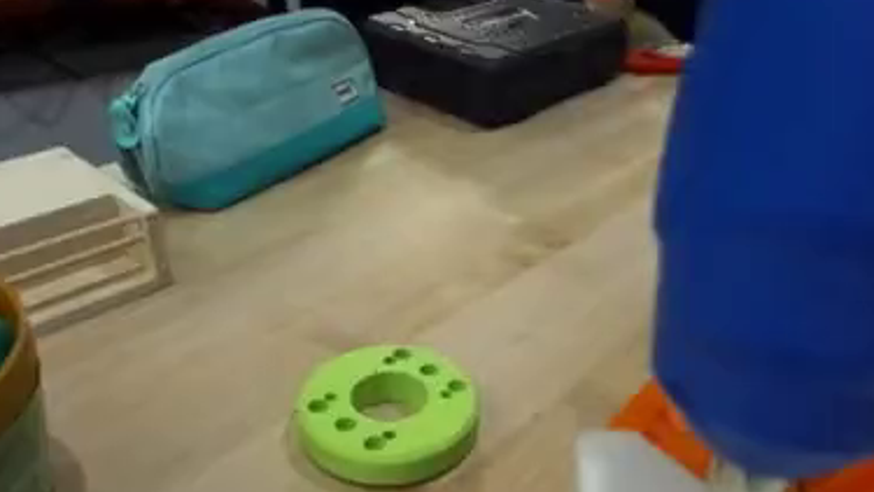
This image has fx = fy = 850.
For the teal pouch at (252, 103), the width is 0.10 meters.
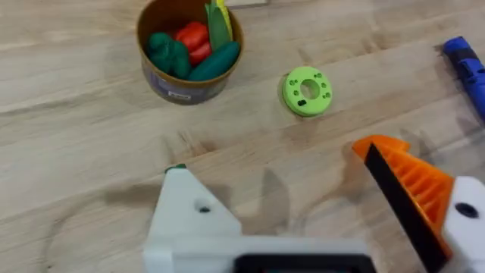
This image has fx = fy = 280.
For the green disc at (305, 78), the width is 0.09 meters.
